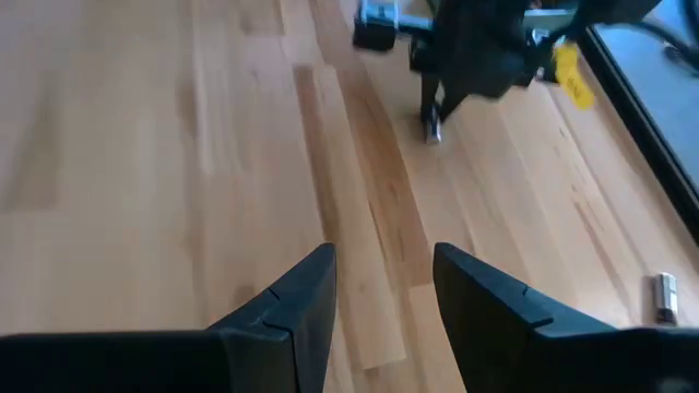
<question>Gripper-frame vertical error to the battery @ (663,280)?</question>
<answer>Go 14.1 centimeters down.</answer>
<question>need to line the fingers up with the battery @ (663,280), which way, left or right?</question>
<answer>The answer is right.</answer>
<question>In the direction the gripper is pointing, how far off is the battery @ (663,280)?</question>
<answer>Roughly 19.7 centimeters ahead of the tips.</answer>
